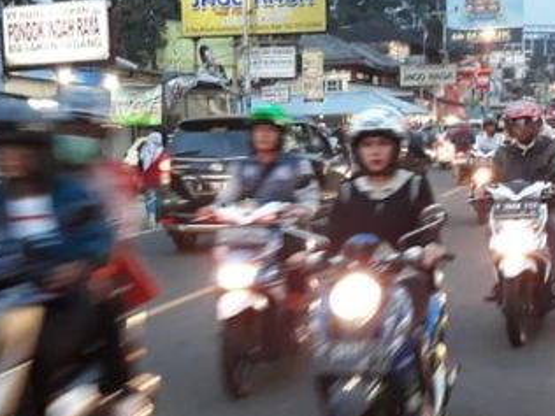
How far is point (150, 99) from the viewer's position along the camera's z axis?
3265 cm

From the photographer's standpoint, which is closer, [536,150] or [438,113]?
[536,150]

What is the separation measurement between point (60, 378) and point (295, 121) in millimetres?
12611

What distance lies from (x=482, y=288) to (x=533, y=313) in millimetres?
2667

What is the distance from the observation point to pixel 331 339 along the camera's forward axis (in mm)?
5033

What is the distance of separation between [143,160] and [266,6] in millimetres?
27432

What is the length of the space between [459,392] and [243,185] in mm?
1930

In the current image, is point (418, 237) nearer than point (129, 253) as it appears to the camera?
No

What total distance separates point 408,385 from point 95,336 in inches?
62.0

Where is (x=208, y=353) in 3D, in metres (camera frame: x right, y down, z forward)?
(-0.50, 1.06, 8.48)

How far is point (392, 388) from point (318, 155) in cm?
1126

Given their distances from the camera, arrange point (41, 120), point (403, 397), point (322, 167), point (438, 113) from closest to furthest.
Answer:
point (41, 120) → point (403, 397) → point (322, 167) → point (438, 113)

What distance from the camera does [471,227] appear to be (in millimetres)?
18291

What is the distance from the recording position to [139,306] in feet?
16.2

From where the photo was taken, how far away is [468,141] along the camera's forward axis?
946 inches

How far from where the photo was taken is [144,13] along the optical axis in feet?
159

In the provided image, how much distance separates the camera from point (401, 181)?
19.4 feet

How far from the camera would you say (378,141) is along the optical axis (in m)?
5.86

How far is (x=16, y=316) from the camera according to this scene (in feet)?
12.6

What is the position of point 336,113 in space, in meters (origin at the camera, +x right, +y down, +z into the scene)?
(2.43, -3.96, 49.73)

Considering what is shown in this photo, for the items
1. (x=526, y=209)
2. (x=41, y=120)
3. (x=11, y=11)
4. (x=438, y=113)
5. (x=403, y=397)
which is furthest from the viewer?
(x=438, y=113)

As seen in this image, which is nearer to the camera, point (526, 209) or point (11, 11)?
point (526, 209)

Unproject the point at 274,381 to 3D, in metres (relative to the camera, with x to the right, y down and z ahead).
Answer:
(-0.02, 1.13, 7.62)
